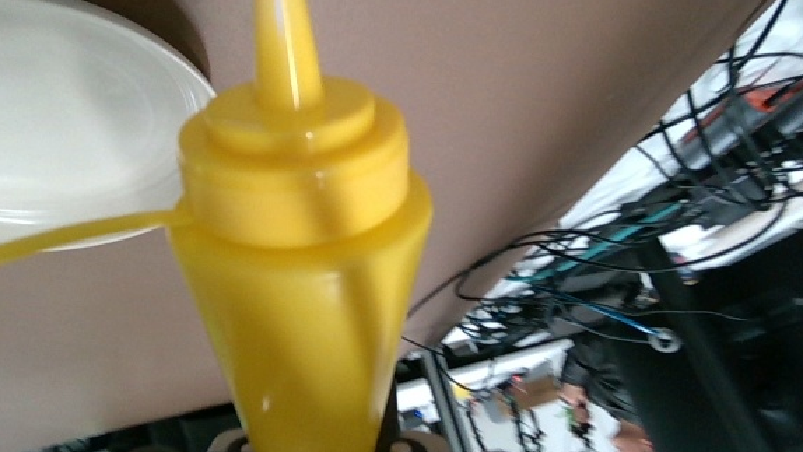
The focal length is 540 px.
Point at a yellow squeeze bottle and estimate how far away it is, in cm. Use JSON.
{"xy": [305, 202], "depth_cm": 7.8}
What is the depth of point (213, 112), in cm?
8.2
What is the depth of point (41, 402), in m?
0.750
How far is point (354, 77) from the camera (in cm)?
33.3
